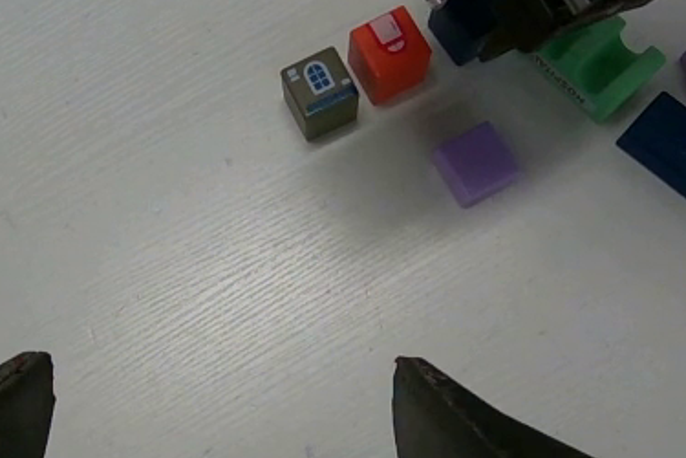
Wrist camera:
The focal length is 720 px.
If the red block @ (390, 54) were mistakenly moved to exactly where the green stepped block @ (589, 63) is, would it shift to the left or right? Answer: right
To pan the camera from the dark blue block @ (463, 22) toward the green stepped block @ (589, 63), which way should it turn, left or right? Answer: right
